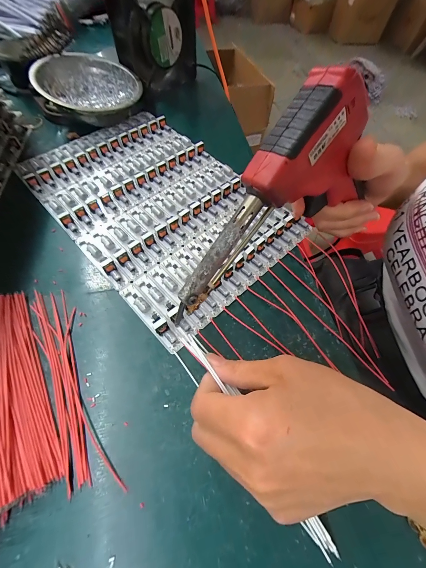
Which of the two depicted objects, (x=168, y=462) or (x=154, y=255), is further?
(x=154, y=255)

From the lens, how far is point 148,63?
35.8 centimetres

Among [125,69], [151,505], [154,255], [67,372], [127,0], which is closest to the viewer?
[151,505]

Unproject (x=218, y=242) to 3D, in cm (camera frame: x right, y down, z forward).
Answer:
(0.4, -2.7, 16.2)

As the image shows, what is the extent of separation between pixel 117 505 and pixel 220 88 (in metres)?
0.578

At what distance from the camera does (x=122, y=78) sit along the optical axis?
35.2 centimetres

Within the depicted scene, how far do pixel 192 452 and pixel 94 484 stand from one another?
62 millimetres

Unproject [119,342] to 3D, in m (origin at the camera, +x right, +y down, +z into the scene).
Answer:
(-0.075, 0.047, 0.197)

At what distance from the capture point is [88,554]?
137mm

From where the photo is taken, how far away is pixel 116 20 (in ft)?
0.992

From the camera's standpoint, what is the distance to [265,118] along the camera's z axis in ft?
3.303

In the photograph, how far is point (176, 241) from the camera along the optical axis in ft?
0.806

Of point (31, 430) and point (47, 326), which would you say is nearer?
point (31, 430)

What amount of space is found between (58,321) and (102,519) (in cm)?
13.7

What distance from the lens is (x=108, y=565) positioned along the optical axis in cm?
13.6

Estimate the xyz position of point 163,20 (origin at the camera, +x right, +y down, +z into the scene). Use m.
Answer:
(-0.064, -0.342, 0.319)

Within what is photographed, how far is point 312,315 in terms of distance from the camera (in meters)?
0.214

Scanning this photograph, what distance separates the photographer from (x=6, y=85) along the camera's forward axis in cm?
39.6

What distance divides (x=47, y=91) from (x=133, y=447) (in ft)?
1.379

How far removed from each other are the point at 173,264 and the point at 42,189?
0.584 ft

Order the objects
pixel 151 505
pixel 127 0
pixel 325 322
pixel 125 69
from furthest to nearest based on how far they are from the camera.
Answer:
pixel 125 69 → pixel 127 0 → pixel 325 322 → pixel 151 505

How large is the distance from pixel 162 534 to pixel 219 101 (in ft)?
1.838

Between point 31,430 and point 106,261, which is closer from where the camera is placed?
point 31,430
